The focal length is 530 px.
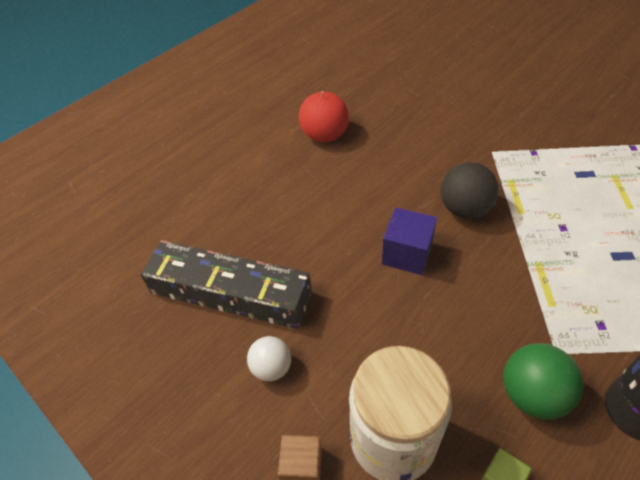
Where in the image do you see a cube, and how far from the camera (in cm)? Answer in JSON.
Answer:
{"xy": [300, 458], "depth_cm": 44.8}

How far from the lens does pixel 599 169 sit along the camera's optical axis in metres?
0.683

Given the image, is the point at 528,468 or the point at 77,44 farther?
the point at 77,44

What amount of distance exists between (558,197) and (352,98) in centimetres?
32.9

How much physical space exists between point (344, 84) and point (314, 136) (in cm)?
15.6

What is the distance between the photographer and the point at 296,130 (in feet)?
2.502

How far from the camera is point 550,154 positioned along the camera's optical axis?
2.311 feet

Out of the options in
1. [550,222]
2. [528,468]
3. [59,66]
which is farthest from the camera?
[59,66]

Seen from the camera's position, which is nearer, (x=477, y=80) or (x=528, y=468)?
(x=528, y=468)

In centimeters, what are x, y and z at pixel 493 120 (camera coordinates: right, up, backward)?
(24.7, 17.0, -75.3)

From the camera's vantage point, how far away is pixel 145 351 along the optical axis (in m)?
0.556

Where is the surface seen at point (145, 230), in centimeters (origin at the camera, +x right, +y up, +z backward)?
(-21.8, 1.2, -66.0)

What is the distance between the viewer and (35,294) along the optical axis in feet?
1.996

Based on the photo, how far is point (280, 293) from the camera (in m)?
0.545

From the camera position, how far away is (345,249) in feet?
2.050

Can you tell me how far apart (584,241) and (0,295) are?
67.9cm

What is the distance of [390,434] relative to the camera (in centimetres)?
37.5

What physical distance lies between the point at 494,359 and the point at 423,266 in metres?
0.121
